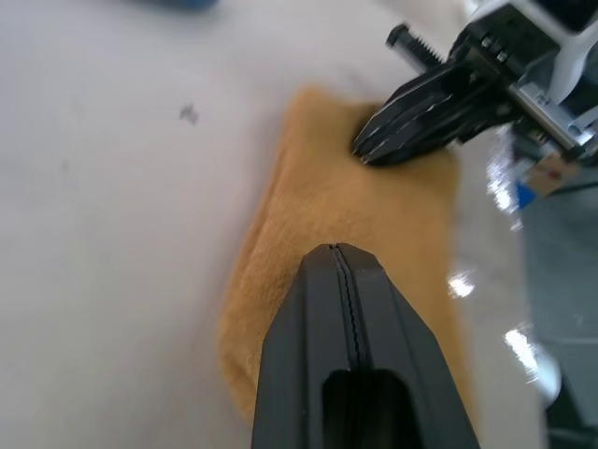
Find the depth of pixel <239, 245>. Use cm. Roughly is fine. Return JSON.
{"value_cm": 12}

How far from the camera would you say pixel <231, 343> is? Use cm. Roughly is fine. Return JSON.
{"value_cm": 10}

What's the distance to pixel <491, 56> from the camera position? Use cm. Roughly is fine. Return JSON.
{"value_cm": 16}

Could you work out the distance between pixel <84, 177> and pixel <387, 318>? Use cm. Roughly is fine. Return JSON.
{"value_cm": 10}

How much further from the lens than pixel <343, 339> is pixel <311, 93>? Use cm. Roughly is fine. Return JSON.
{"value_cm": 11}

I need to know if pixel <387, 318> is closer than 5 cm to the camera. Return JSON.
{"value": false}

